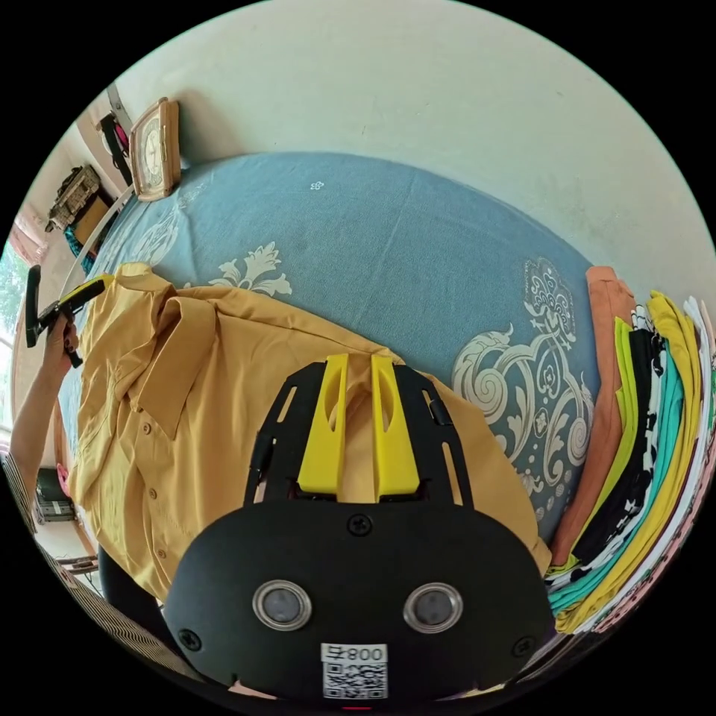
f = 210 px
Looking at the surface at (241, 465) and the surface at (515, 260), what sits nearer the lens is the surface at (241, 465).
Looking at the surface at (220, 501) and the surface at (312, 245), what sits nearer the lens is the surface at (220, 501).
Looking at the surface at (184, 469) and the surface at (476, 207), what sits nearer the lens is the surface at (184, 469).
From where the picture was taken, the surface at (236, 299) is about 0.229 m away.
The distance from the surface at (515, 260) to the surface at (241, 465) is 0.460 m.
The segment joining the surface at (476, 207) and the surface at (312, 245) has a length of 0.286 m.
